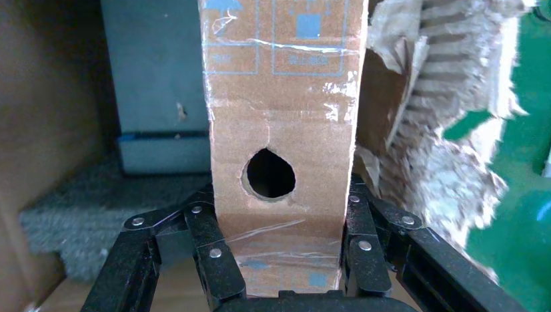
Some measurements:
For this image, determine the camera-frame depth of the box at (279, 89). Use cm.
9.1 centimetres.

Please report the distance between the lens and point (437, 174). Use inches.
4.7 inches.

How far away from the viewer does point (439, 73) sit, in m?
0.109 metres.

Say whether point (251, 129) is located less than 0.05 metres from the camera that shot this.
No.

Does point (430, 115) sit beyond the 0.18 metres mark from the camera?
No.

